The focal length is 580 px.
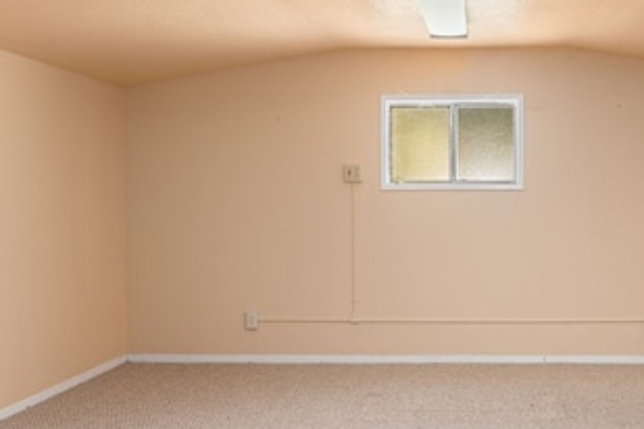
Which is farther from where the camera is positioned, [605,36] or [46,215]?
[46,215]

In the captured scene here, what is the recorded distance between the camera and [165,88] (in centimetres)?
465

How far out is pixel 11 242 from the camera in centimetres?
377

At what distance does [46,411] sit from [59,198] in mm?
1284

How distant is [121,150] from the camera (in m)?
4.73

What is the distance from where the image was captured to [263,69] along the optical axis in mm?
4443

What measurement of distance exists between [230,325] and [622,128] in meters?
3.21

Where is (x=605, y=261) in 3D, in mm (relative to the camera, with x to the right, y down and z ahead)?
(2034, 339, 3857)

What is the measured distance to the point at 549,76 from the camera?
393 cm

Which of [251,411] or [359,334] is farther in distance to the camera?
[359,334]

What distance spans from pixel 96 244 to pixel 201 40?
5.54 ft

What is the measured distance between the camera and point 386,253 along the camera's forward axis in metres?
4.24

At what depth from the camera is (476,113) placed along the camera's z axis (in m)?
4.13

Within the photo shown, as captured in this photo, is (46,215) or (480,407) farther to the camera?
(46,215)

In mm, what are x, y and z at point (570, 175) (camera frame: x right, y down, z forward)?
(1784, -280, 3910)

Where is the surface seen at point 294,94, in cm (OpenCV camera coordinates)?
(-16, -88, 438)

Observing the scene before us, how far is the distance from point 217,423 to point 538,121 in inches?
111

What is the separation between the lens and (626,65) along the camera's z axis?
150 inches

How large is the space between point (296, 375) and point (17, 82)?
96.1 inches

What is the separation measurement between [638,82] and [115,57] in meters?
3.46

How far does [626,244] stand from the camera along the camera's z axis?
3.82 m
